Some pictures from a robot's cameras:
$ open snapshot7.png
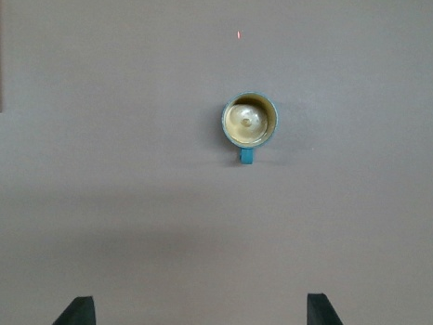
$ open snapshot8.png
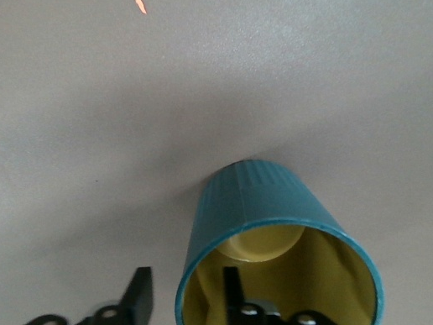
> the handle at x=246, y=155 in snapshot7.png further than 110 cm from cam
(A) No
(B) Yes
(A) No
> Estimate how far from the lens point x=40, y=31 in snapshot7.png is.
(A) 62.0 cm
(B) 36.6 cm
(A) 62.0 cm
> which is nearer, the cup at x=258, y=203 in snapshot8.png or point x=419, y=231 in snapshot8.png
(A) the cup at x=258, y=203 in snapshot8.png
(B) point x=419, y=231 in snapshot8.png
(A) the cup at x=258, y=203 in snapshot8.png
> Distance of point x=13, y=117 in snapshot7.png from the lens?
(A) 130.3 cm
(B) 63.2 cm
(B) 63.2 cm
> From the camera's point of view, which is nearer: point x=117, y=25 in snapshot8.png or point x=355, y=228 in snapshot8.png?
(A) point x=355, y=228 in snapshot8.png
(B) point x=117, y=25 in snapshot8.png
(B) point x=117, y=25 in snapshot8.png
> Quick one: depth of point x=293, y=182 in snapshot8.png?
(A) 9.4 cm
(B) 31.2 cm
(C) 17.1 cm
(C) 17.1 cm
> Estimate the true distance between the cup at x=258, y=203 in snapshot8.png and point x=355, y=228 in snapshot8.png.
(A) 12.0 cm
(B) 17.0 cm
(A) 12.0 cm
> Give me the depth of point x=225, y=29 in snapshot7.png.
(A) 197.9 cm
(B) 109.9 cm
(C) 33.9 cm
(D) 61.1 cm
(D) 61.1 cm
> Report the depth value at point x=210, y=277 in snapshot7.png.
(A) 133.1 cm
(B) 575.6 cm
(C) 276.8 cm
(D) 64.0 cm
(D) 64.0 cm
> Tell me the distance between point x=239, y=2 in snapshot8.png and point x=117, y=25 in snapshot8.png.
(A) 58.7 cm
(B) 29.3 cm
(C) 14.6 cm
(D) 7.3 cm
(D) 7.3 cm
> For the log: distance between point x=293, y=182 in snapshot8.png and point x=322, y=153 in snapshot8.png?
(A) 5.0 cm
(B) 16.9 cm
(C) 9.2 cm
(A) 5.0 cm
